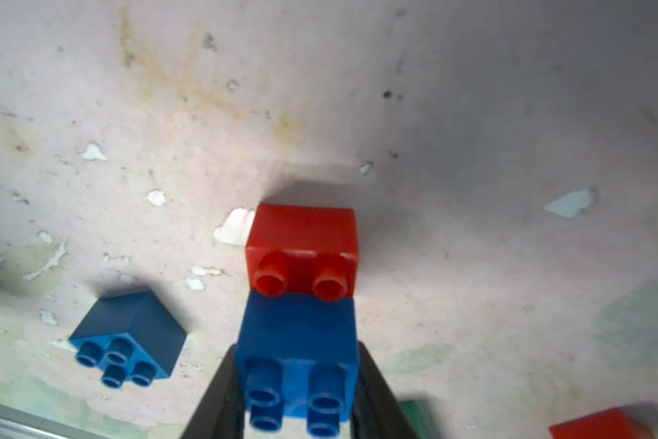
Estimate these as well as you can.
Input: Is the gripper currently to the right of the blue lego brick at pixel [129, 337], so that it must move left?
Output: Yes.
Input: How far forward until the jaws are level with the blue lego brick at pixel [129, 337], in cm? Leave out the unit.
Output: 1.5
